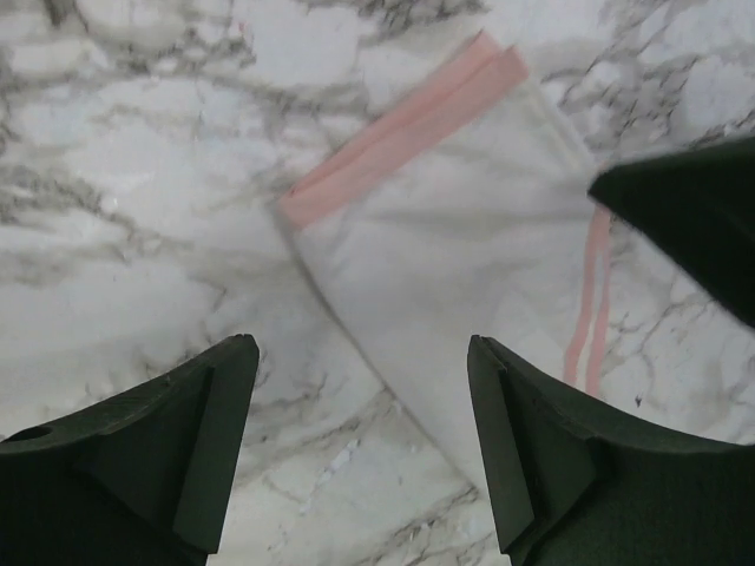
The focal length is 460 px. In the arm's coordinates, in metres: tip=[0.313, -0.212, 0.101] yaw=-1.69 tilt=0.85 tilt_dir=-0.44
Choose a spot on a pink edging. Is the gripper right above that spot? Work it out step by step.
Pink edging: pixel (467, 85)
Where the gripper would land: (311, 314)
Gap right in the image: about 0.081 m
Gap up in the image: about 0.115 m
Image right, in the arm's axes = (cos(yaw), sin(yaw)) = (cos(-1.69), sin(-1.69)) = (-0.119, -0.993)
Image up, in the arm's axes = (-sin(yaw), cos(yaw)) = (0.993, -0.119)
Move = gap right * image right + gap up * image up = 0.081 * (-0.119, -0.993) + 0.115 * (0.993, -0.119) = (0.105, -0.094) m
Target = tip + move = (0.313, -0.212) + (0.105, -0.094) = (0.418, -0.306) m
Distance to move = sqrt(0.105^2 + (-0.094)^2) = 0.141 m
Lined up (within 0.02 m)? 0.141 >= 0.02, so no
